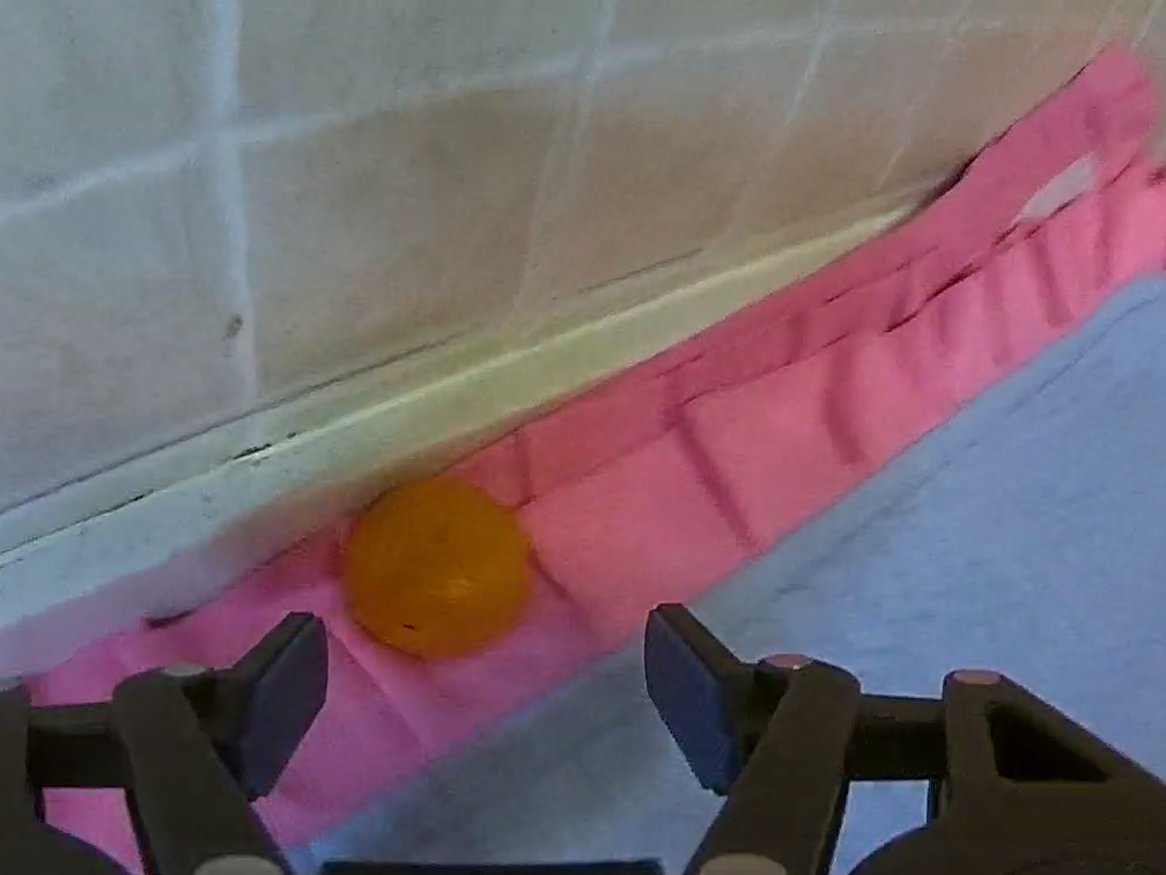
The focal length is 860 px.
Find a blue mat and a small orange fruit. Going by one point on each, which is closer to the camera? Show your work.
Blue mat: at (1063, 536), depth ≈ 23.8 cm
Small orange fruit: at (434, 586), depth ≈ 18.6 cm
Comparison: 18.6 < 23.8
Closer to the camera: small orange fruit
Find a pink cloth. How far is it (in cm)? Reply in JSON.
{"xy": [784, 445], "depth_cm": 23.9}
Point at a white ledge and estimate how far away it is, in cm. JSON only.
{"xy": [208, 501], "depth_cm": 18.9}
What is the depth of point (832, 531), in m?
0.226
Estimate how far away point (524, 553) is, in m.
0.198
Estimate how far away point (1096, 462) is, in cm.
25.9
